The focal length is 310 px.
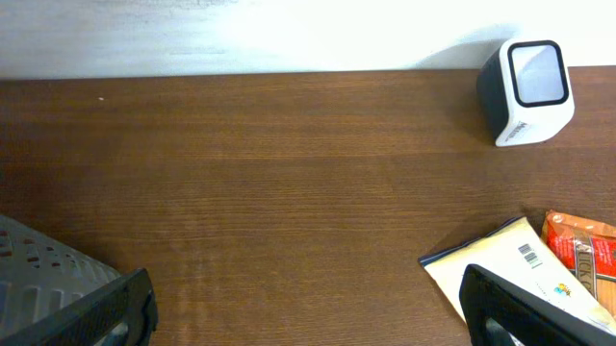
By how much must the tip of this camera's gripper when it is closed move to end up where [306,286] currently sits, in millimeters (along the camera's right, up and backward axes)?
(-2, -98, -270)

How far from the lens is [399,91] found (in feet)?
1.58

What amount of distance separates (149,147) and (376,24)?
35.4 centimetres

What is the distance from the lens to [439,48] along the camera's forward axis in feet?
1.51

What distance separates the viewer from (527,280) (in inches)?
13.14

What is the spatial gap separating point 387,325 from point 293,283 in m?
0.12

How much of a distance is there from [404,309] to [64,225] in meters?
0.43

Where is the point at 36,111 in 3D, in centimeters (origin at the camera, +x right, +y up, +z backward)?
(-40.4, 9.3, -45.7)

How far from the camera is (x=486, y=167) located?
43.1 cm

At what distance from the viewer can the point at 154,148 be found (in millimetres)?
436

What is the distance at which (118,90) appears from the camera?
0.47 metres

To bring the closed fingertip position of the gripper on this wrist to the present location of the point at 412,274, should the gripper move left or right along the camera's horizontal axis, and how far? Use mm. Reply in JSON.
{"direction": "right", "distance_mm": 124}

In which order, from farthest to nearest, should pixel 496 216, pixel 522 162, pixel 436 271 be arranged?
pixel 522 162 > pixel 496 216 > pixel 436 271

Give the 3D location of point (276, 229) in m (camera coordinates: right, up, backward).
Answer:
(-0.041, -0.069, -0.392)

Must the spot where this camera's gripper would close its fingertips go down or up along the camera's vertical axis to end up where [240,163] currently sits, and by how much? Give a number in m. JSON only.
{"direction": "up", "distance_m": 0.048}

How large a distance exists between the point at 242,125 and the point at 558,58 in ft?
1.42

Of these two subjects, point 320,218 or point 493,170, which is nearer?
point 320,218

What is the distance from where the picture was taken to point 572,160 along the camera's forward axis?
438 millimetres

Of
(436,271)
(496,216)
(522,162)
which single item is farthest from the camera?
(522,162)

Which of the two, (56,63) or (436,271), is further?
(56,63)

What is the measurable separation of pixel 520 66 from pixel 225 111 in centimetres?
40.2

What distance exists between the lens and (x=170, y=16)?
15.49 inches

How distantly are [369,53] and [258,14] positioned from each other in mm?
170

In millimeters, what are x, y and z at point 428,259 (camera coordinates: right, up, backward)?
(145, -104, -378)

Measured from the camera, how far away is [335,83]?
0.48 metres

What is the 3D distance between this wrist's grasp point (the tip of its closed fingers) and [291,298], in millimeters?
287
